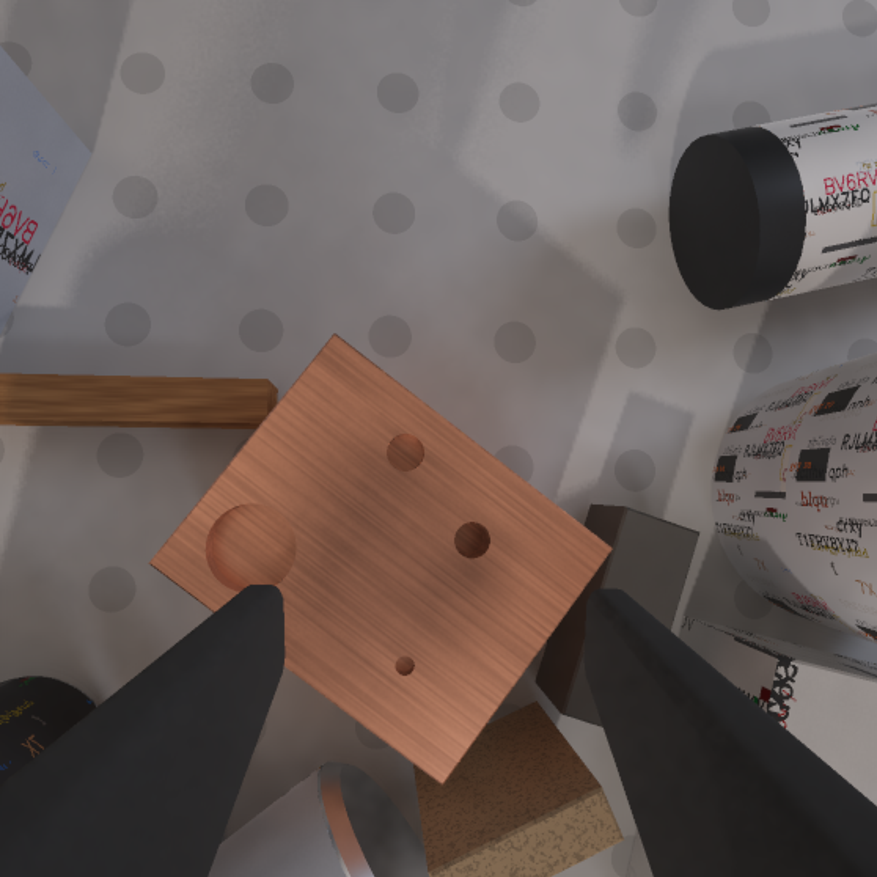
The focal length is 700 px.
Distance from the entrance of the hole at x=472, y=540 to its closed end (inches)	0.6 inches
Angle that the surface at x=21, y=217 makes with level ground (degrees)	90°
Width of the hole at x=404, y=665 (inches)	0.2 inches
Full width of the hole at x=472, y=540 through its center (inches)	0.4 inches
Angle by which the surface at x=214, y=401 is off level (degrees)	0°
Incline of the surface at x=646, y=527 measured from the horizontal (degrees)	0°
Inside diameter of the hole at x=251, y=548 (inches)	0.9 inches
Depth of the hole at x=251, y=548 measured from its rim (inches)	0.3 inches
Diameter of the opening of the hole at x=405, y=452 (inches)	0.4 inches
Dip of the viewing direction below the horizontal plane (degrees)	83°
